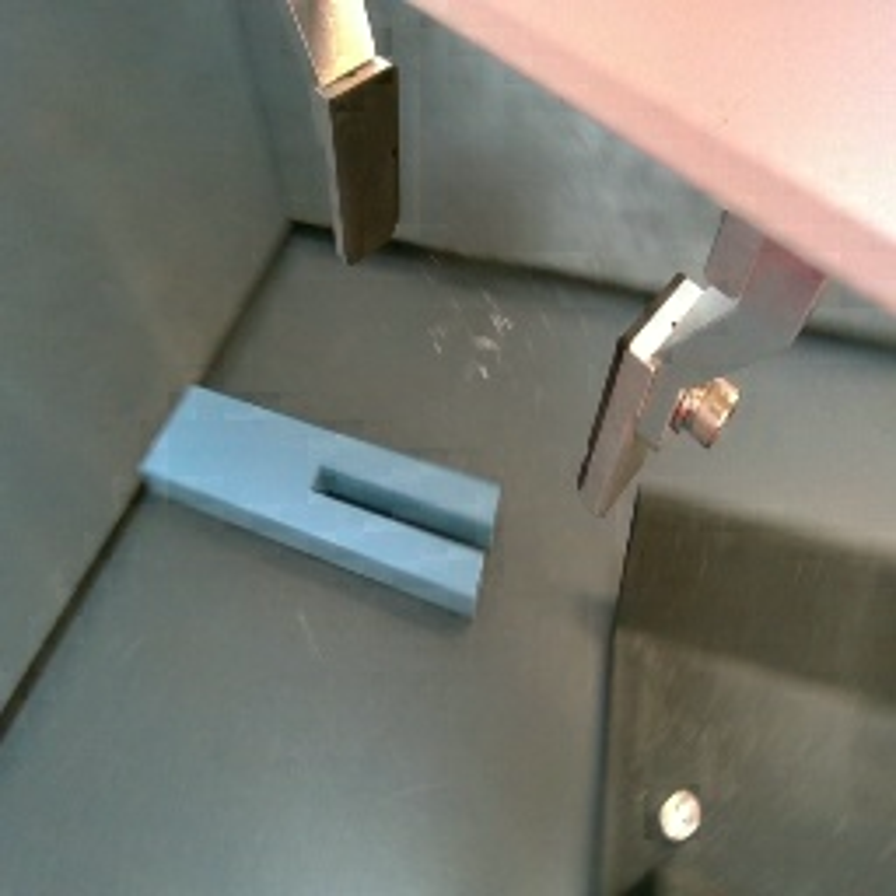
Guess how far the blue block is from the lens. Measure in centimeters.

around 23.2 centimeters

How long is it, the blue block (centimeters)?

around 14.7 centimeters

